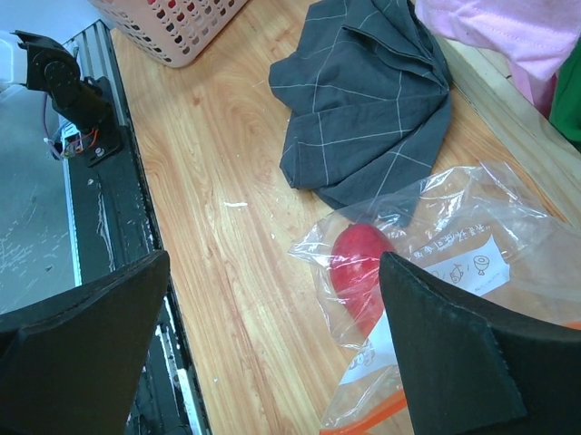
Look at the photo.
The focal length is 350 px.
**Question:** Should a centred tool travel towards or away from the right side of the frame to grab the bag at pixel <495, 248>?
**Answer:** towards

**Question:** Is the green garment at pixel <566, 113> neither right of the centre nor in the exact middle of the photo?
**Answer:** no

